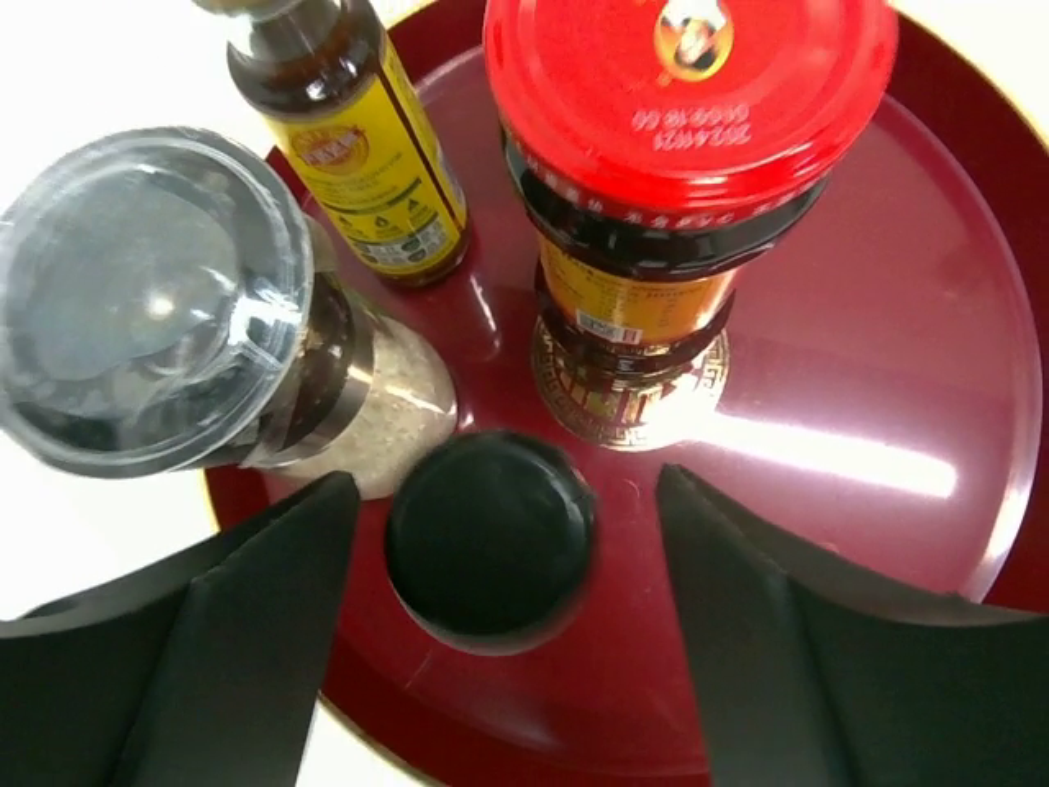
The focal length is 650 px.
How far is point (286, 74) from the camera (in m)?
0.14
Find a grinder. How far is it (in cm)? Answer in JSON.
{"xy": [156, 295], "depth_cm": 10.3}
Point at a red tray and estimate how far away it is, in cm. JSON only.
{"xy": [918, 412], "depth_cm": 21.8}
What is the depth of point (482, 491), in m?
0.11
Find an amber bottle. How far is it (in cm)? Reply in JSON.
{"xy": [353, 148], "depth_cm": 15.6}
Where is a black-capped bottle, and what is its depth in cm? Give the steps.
Pixel: (489, 550)
Opposite edges: (491, 432), (491, 655)
Apparent size = 655 − 432 = 223 px
Actual size ≈ 3.9 cm
Distance from the camera = focal length × actual size / apparent size = 650 × 3.9 / 223 = 11.4 cm
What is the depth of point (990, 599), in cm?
20.3
